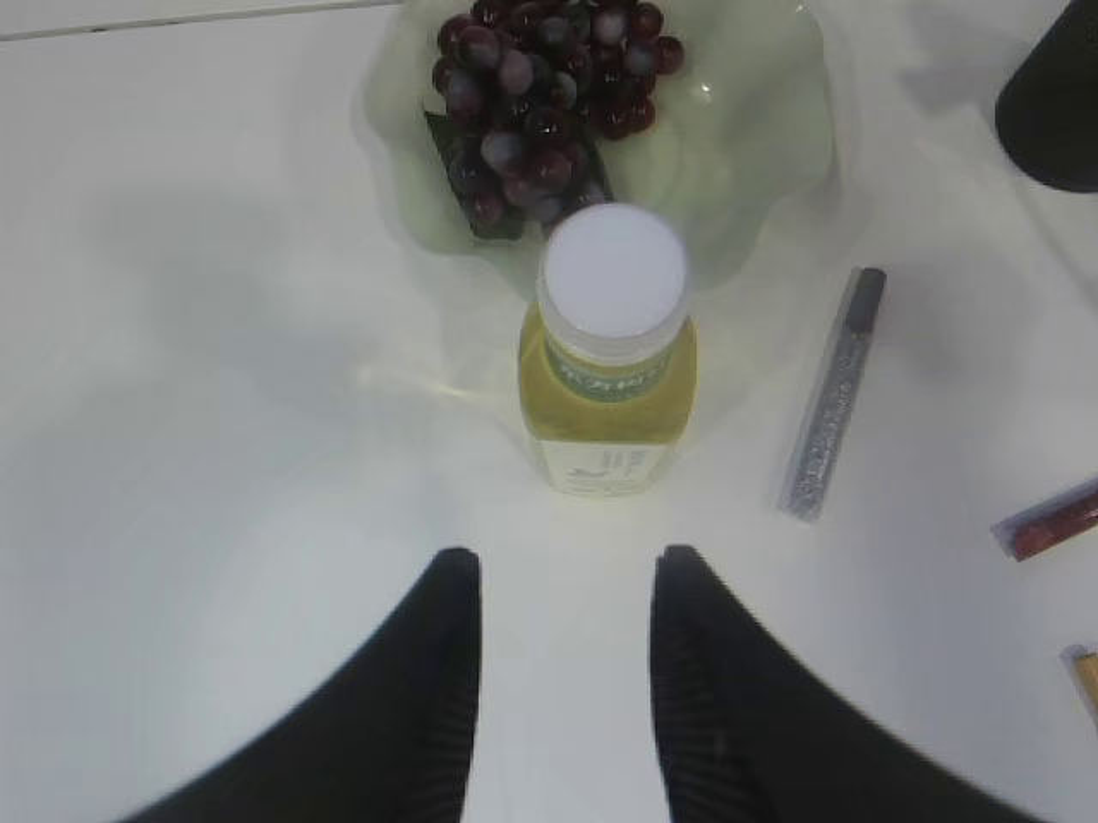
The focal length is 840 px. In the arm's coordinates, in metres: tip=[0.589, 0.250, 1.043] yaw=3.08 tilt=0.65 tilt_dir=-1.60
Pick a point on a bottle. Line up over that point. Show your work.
Bottle: pixel (608, 347)
Where the gripper would land: (567, 619)
Offset right in the image ~ 0.010 m
Offset up in the image ~ 0.067 m
Image right, in the arm's axes = (cos(yaw), sin(yaw)) = (cos(3.08), sin(3.08)) = (-0.998, 0.062)
Image up, in the arm's axes = (-sin(yaw), cos(yaw)) = (-0.062, -0.998)
Move = offset right * image right + offset up * image up = 0.010 * (-0.998, 0.062) + 0.067 * (-0.062, -0.998) = (-0.014, -0.066) m
Goal = tip + move = (0.589, 0.250) + (-0.014, -0.066) = (0.575, 0.184) m
Distance to move = sqrt((-0.014)**2 + (-0.066)**2) = 0.067 m
Lined up to begin with (within 0.02 m)? 0.067 >= 0.02, so no
